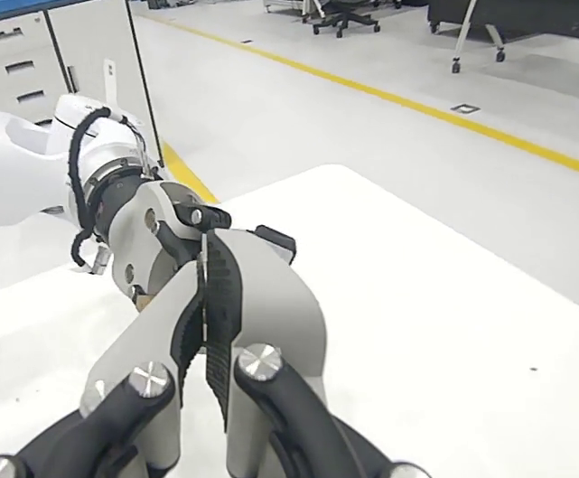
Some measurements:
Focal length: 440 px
**Looking at this photo, what's the depth of point (387, 29), in meters? No need to be exact. Reply in plain English.**
Depth: 4.3 m.

**Less than 2.1 m from the camera: is that where point (228, 39) is? Write 1 for yes and 0 for no.**
0

**From point (4, 260), how far is point (387, 29), in meters? No need to be exact. Reply in plain English.**
About 3.9 m apart.

**Depth to point (195, 14), please. Use meters. No need to be exact. Reply in plain English.**
About 5.9 m.

**Are the camera and point (526, 249) more than 4 m apart? Write 1 for yes and 0 for no.**
0

**please estimate depth for point (508, 351)
Use meters. No need to be exact. Reply in plain English.**
0.4 m from the camera.

